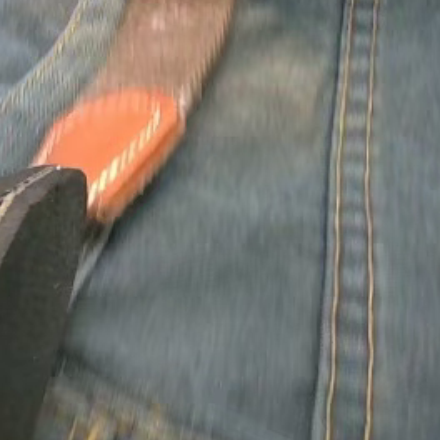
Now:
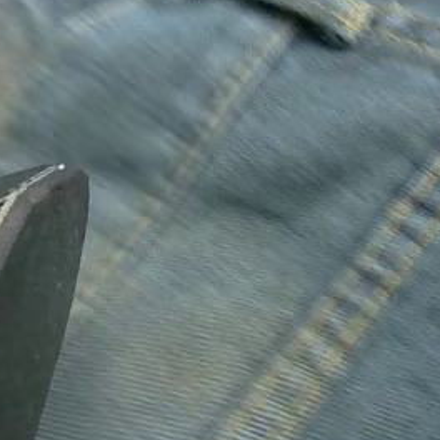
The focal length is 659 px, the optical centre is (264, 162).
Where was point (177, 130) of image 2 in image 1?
hidden
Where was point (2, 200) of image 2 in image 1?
on the gripper
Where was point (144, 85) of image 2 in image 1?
out of view
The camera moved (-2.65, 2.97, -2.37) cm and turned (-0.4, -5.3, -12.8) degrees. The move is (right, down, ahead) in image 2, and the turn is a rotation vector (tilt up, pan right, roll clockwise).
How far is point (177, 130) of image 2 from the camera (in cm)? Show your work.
Same point in image 1: hidden, so can't triangulate
Estimated depth ≈ 18.1 cm
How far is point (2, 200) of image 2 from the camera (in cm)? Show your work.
Same point in image 1: it moves with the camera, so can't triangulate
Estimated depth ≈ 7.7 cm
